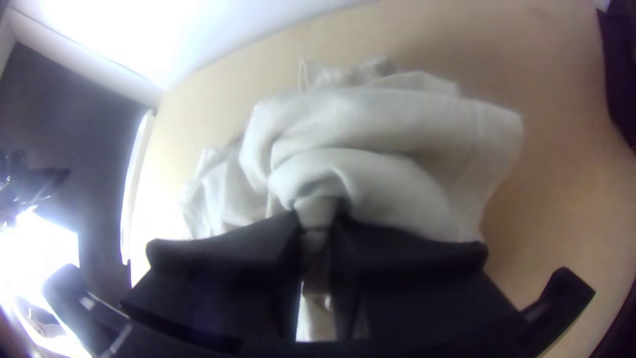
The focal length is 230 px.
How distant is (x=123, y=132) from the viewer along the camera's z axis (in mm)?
1152

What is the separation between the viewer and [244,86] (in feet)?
1.049

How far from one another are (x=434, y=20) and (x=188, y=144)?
427mm

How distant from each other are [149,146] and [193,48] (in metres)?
0.326

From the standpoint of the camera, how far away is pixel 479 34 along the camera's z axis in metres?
0.152

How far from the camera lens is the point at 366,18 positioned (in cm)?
23.1

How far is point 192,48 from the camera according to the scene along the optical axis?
1.831 ft

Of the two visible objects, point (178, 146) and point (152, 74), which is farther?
point (152, 74)

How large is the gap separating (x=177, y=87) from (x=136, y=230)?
444 mm

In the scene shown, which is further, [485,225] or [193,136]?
[193,136]

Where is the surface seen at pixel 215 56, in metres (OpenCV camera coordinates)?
(-0.309, -0.287, 0.591)

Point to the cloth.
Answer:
(391, 132)

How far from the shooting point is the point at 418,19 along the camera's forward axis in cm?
19.3

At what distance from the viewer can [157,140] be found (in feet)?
1.688

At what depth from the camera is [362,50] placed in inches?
8.62

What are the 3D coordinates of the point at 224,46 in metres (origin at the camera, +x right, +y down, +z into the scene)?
(-0.255, -0.289, 0.535)

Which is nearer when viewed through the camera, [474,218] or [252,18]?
[474,218]

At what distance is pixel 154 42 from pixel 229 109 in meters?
0.540
